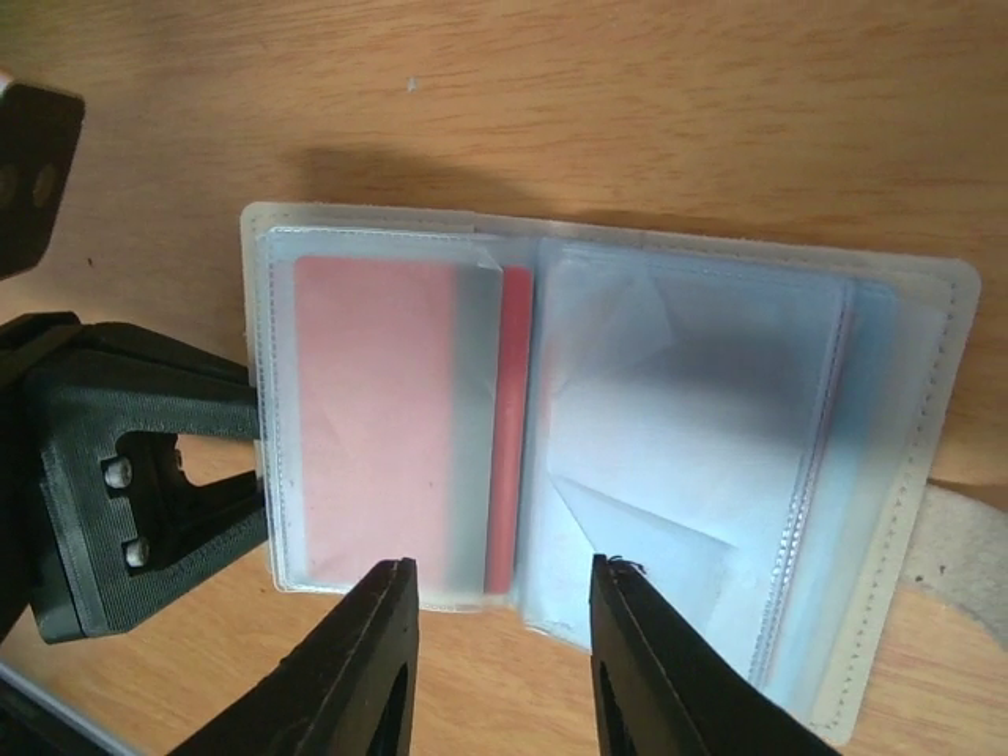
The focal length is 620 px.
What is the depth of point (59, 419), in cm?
12.7
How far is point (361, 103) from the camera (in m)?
0.157
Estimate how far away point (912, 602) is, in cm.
12.2
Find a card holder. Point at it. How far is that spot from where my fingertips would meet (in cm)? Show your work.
Where the fingertips would meet: pixel (503, 593), depth ≈ 9.5 cm
Card holder: pixel (501, 400), depth ≈ 14.0 cm
Ahead = object depth − fingertip depth = 14.0 − 9.5 = 4.5 cm
Right of the fingertips ≈ 0.0 cm
Down from the fingertips ≈ -2.8 cm
Distance = √(ahead² + right² + down²) = √(4.5² + 0.0² + (-2.8)²) = 5.3 cm
